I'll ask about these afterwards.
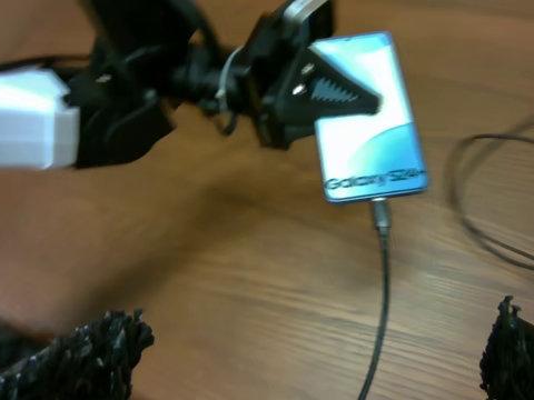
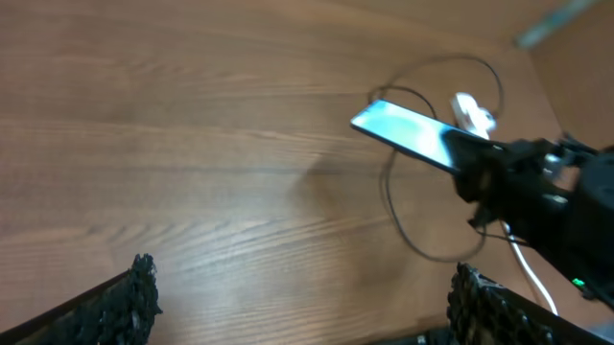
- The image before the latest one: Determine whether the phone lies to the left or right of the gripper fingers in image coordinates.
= right
